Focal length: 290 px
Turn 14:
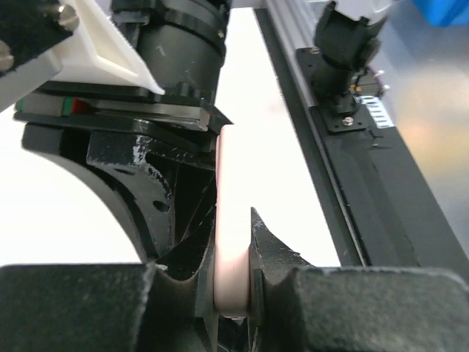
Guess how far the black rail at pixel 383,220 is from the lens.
Approx. 0.393 m

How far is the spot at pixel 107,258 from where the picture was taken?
Approx. 0.353 m

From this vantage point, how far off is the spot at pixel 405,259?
Approx. 0.367 m

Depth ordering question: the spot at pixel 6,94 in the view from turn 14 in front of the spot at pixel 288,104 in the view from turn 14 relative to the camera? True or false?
True

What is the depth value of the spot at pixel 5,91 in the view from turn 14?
Approx. 0.064 m

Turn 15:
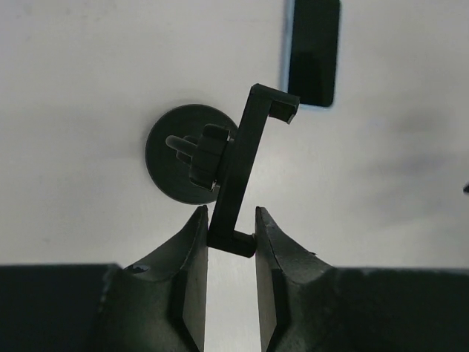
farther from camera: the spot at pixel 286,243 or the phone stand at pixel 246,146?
The phone stand at pixel 246,146

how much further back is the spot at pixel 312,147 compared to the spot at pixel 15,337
Approx. 0.360 m

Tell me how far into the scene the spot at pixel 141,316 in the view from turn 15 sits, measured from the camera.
Approx. 0.048 m

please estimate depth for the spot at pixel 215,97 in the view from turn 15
Approx. 0.351 m

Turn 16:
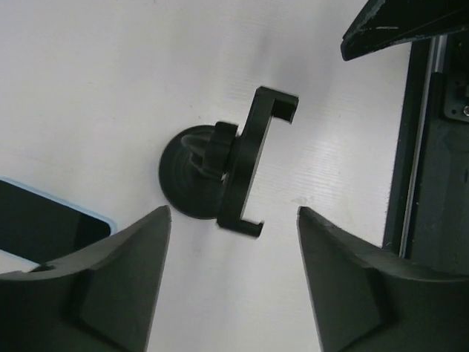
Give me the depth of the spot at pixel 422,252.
Approx. 0.369 m

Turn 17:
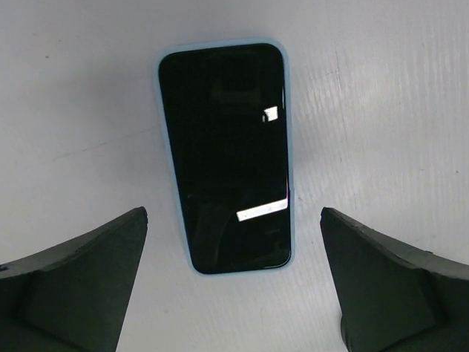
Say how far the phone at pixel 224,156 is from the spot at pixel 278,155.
Approx. 0.034 m

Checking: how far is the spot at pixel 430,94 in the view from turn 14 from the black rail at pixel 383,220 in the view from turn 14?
Approx. 0.281 m

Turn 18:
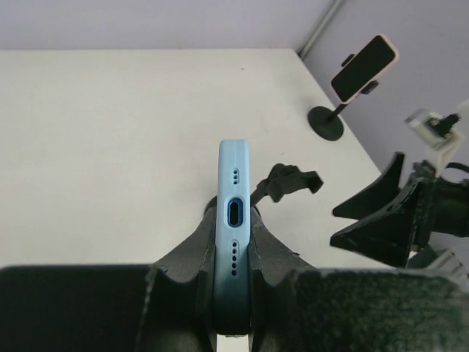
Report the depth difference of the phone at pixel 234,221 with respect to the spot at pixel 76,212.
Approx. -0.346 m

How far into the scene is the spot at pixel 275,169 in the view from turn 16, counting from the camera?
Approx. 0.361 m

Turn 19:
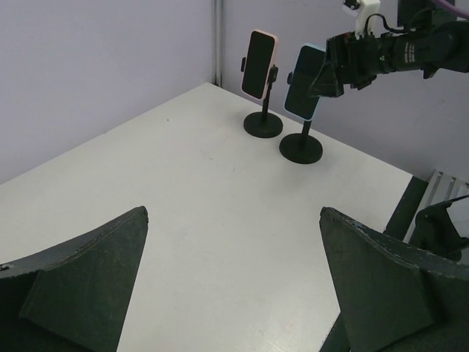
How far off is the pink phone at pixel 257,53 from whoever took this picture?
Approx. 0.676 m

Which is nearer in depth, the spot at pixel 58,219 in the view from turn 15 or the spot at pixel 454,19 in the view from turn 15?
The spot at pixel 58,219 in the view from turn 15

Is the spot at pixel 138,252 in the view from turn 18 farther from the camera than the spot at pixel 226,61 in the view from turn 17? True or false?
True

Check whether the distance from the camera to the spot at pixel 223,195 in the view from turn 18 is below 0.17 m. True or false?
True

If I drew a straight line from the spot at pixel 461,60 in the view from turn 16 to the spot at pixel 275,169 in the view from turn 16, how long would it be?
Approx. 0.290 m

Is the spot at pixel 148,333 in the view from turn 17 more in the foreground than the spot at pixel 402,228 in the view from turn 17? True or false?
False

